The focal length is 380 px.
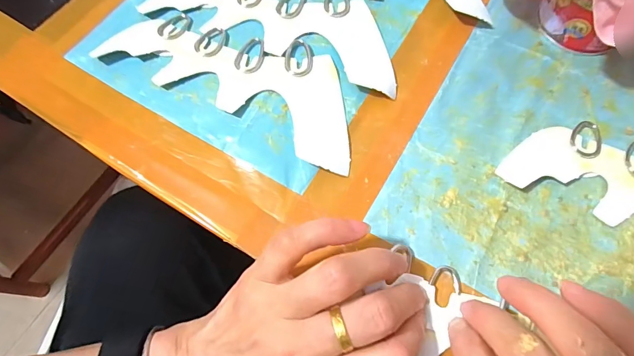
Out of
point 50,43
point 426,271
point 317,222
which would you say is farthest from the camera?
point 50,43

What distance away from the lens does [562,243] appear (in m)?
0.227

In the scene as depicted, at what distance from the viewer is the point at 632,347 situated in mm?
155

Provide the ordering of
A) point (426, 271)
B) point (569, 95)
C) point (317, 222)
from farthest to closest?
point (569, 95) → point (426, 271) → point (317, 222)

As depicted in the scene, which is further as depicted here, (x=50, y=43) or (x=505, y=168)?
(x=50, y=43)

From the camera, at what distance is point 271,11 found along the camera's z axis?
303 millimetres

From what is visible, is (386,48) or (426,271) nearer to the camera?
(426,271)

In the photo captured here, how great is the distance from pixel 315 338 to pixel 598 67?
0.899 feet

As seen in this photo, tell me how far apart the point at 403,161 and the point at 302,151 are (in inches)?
2.70

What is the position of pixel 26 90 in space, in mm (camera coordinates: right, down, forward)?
(-217, -66, 284)

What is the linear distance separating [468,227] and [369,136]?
8.7 cm

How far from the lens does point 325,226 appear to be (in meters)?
0.187

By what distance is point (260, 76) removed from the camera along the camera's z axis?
11.03 inches

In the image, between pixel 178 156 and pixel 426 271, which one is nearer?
pixel 426 271

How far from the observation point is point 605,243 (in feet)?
0.736

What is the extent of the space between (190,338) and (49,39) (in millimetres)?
265

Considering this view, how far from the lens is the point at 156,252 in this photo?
28.4cm

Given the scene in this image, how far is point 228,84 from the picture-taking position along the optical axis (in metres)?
0.276

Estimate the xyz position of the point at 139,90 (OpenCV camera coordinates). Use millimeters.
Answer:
(-134, -66, 283)

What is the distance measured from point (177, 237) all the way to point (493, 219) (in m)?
0.222

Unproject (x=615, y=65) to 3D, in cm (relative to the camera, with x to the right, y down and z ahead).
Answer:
(21.9, -8.3, 26.8)

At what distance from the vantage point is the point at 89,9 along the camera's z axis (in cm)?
31.8

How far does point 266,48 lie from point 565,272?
251mm
